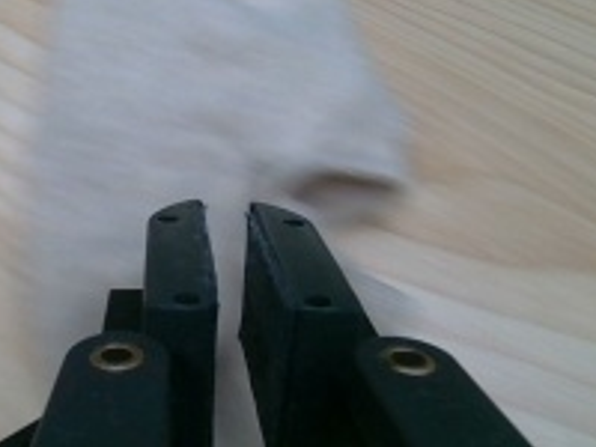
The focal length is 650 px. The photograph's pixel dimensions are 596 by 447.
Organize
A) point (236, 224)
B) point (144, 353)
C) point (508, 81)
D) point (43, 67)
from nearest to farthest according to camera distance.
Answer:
point (144, 353) < point (236, 224) < point (43, 67) < point (508, 81)

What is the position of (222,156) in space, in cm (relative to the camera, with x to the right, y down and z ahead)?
(-1.7, -1.5, 14.3)

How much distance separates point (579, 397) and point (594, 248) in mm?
36

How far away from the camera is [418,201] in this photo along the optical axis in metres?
0.16

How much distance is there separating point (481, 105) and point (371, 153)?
0.121 feet

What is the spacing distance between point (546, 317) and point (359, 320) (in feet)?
0.27

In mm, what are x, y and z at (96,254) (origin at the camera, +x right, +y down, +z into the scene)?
(-40, 6, 123)

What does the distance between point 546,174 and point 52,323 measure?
0.393 feet

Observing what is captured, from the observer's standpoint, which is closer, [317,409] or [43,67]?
[317,409]

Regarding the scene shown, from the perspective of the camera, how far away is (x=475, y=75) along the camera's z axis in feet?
0.59

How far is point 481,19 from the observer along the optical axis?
19.1cm

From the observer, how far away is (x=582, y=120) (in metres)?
0.18

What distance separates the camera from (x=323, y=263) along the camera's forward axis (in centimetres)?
8.9

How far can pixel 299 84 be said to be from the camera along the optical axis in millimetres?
163

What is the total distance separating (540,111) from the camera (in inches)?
7.00

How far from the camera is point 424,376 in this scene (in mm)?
72

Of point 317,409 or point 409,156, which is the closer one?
point 317,409

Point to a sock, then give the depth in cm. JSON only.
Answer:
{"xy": [213, 43], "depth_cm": 16.4}
